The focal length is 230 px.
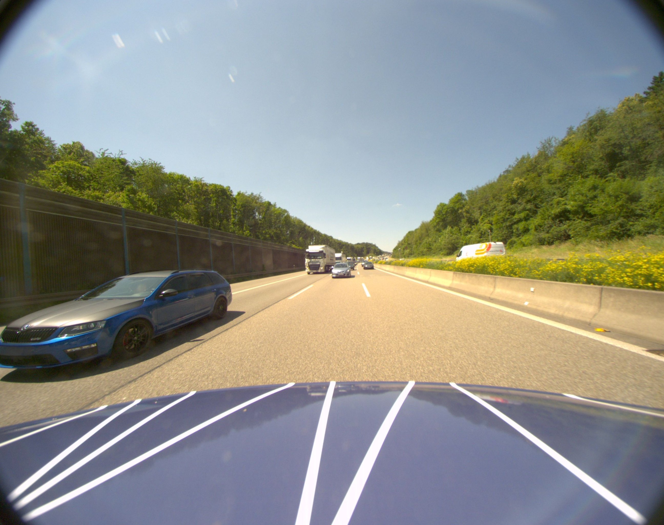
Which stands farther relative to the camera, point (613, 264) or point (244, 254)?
point (244, 254)

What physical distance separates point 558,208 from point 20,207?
2216 inches

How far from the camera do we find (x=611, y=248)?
25994 mm

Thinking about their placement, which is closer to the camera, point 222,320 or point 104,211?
point 222,320

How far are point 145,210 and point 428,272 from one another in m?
33.1

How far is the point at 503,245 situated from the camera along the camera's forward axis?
20.1 metres

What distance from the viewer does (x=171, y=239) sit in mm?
16398

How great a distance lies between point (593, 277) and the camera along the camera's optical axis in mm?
5667

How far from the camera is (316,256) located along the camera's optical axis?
109ft

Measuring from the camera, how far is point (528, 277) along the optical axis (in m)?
7.58

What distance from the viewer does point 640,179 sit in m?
33.2

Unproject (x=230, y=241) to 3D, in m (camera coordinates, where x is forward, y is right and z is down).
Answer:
(24.63, -10.84, -2.45)

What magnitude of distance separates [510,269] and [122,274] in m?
18.4

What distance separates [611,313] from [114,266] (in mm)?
18793

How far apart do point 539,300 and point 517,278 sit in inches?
83.5

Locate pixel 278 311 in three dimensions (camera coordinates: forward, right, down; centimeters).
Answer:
(812, -191, 163)

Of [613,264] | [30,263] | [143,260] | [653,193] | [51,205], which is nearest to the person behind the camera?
[613,264]

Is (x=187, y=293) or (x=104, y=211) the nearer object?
(x=187, y=293)

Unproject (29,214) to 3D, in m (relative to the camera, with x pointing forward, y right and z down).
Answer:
(9.21, -12.01, -1.98)

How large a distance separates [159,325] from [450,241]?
8389 centimetres

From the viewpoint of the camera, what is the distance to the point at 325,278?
24.2 metres

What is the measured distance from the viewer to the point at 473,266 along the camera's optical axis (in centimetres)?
1046

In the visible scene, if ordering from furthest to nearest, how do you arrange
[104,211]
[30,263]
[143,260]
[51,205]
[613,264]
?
[143,260], [104,211], [51,205], [30,263], [613,264]
